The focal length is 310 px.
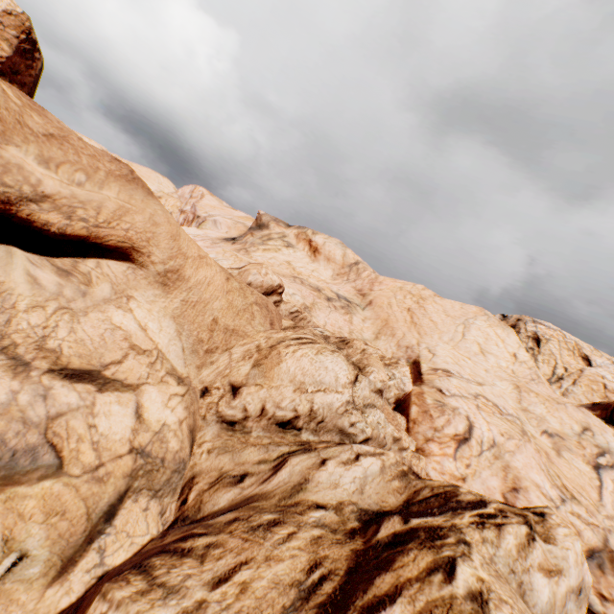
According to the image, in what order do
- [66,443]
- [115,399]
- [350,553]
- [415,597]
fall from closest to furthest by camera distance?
[415,597], [350,553], [66,443], [115,399]

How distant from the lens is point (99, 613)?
3846mm

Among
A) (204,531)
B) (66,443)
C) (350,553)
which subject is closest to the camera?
(350,553)

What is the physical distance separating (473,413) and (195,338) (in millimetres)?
13491

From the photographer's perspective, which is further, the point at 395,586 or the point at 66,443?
the point at 66,443

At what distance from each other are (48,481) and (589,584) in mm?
9305

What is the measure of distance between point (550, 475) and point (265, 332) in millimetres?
13840

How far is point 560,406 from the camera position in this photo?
16516 millimetres

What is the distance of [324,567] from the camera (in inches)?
179

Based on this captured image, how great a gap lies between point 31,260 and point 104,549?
23.6 ft

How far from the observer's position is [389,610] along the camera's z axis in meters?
3.40

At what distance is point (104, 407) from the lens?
681cm

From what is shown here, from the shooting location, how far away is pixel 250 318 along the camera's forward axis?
12.1 meters

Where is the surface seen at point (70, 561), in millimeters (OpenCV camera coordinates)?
(-4589, 4942, 5957)

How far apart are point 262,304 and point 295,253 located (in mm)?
20208

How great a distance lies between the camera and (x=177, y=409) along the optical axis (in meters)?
8.93

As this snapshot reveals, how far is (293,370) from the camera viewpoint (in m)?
9.98

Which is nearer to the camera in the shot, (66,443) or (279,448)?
(66,443)

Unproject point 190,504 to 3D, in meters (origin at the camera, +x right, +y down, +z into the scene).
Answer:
(-2.96, 5.01, 7.80)

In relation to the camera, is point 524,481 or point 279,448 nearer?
point 279,448

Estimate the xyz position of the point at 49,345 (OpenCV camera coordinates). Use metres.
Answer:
(-5.98, 0.90, 7.12)

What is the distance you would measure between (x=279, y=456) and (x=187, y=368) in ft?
14.8

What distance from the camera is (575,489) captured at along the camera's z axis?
517 inches
